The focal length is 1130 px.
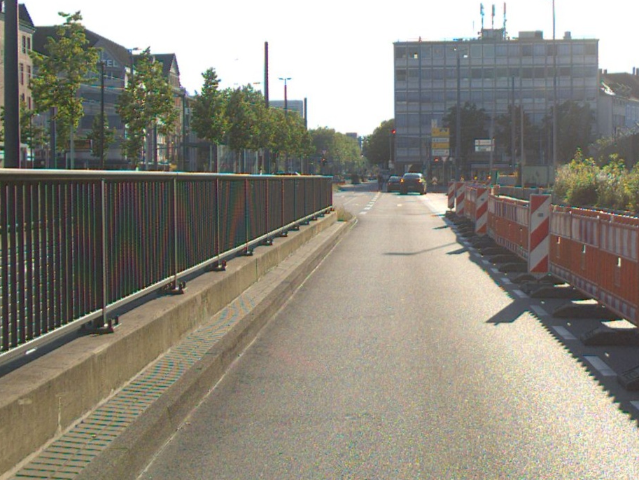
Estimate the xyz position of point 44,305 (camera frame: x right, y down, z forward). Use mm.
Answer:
(-1488, 331, 6318)

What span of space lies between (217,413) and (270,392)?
0.69 meters

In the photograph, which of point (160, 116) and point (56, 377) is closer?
point (56, 377)

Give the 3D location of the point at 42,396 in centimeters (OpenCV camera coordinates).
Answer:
(-132, 71, 558)

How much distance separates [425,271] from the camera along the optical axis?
1829 centimetres

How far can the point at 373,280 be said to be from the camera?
16.6 meters

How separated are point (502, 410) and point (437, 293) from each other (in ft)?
24.1

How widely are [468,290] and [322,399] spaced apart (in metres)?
7.74

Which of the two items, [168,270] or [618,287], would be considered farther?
[618,287]

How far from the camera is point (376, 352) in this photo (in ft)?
32.2

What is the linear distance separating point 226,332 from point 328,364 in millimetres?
1124

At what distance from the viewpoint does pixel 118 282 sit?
26.0 ft

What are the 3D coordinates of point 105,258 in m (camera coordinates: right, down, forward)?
(-1.40, 0.11, 7.58)

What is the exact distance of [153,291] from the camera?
29.6ft

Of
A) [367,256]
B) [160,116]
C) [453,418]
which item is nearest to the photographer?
[453,418]

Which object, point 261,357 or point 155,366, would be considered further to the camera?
point 261,357

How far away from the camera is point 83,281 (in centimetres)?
707

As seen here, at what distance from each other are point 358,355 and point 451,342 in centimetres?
104

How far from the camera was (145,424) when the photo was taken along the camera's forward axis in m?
6.40

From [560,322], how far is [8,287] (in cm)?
735

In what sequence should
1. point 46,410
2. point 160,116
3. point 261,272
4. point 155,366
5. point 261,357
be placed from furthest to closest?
point 160,116 → point 261,272 → point 261,357 → point 155,366 → point 46,410

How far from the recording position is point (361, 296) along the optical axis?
14405 mm

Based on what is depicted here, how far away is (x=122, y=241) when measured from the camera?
806cm
